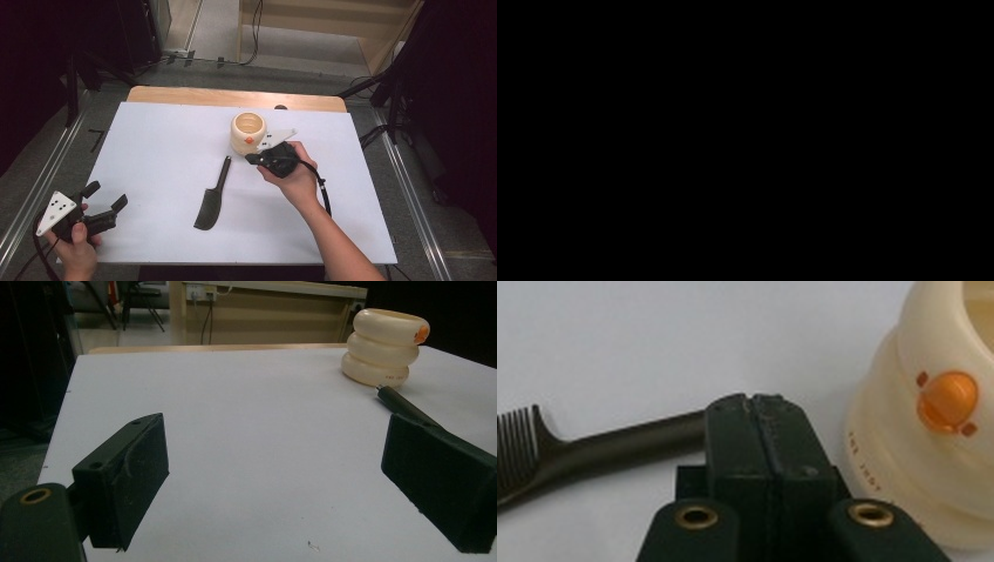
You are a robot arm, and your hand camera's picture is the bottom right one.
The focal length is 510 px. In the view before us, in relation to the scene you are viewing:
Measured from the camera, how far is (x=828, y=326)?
0.300 meters

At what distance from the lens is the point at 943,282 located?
0.601ft

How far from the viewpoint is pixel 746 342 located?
284mm

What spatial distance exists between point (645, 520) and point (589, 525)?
0.080ft

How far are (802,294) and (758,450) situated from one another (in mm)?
238

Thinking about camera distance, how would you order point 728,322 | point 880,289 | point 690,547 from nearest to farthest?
point 690,547
point 728,322
point 880,289

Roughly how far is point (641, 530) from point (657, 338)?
11.0 cm

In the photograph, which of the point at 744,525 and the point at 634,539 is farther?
the point at 634,539

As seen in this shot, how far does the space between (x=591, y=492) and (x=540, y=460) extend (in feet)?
0.087

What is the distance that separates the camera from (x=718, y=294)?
30.2 cm

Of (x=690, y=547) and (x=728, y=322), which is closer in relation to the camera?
(x=690, y=547)

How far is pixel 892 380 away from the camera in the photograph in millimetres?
203

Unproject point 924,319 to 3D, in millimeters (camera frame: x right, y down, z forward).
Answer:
(61, -35, 181)

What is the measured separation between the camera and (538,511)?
0.214 meters

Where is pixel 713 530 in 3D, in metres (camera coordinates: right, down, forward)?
(-0.005, 0.016, 0.072)

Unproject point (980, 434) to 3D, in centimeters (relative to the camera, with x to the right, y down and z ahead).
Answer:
(7.4, 0.4, 16.5)

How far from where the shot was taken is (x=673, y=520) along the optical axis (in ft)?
0.239

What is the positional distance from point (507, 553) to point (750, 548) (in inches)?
6.27

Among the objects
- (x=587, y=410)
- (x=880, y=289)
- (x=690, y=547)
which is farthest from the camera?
(x=880, y=289)

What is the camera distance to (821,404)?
0.885 feet

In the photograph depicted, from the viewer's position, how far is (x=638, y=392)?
0.256m

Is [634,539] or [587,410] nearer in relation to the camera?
[634,539]

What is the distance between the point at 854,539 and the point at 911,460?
136mm
